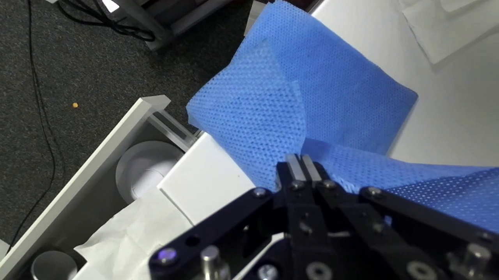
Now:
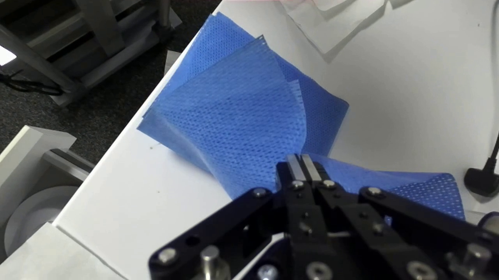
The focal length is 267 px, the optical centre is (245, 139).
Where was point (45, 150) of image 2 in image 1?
[149, 114]
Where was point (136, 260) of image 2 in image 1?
hidden
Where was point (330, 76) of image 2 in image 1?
[432, 87]
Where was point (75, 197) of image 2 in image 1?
[173, 170]
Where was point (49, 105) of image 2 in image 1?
[142, 47]
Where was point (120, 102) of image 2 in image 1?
[202, 52]
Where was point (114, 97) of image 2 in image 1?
[197, 45]
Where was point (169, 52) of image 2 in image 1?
[255, 2]
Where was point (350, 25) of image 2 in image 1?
[477, 29]
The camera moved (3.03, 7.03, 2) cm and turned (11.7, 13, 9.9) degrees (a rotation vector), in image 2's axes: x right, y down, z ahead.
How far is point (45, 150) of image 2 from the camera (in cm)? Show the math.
In image 1: (149, 114)
Lens distortion: small
Without the rotation = (149, 114) rotated by (-11.7, -13, -9.9) degrees = (74, 194)
Parallax in y = 194 − 150 = 44 px
Pixels from centre = 194 − 139 = 55 px
Depth = (focal length × move down − pixels from centre × move ahead) / parallax = (267 × 7.03 − 55 × 2) / 44 = (1877.01 − 110) / 44 = 1767.01 / 44 = 40.2 cm
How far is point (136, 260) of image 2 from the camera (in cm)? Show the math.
In image 1: hidden, so can't triangulate
Depth ≈ 31.8 cm
